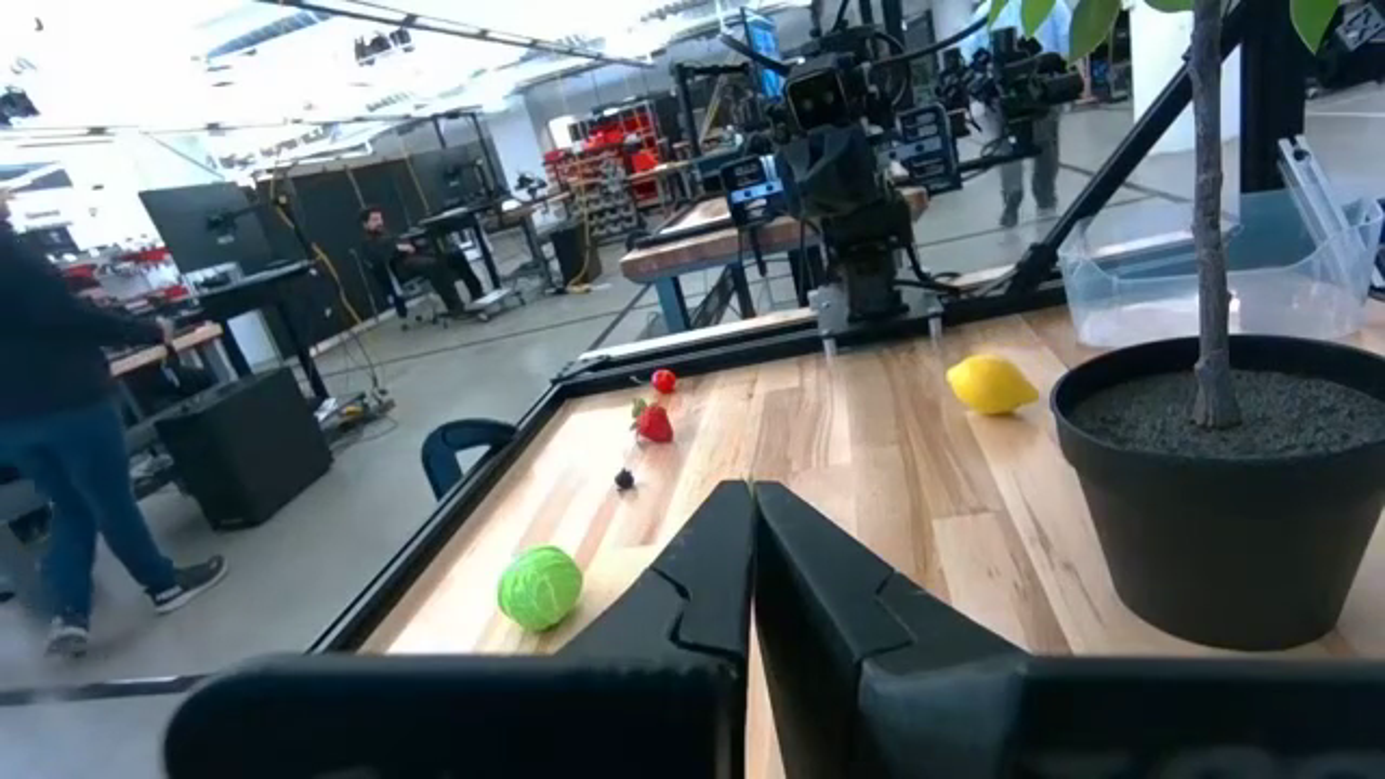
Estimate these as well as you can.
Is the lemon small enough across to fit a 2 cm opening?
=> no
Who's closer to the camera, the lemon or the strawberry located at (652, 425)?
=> the lemon
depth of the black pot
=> around 24.8 cm
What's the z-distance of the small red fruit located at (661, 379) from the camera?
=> around 72.6 cm
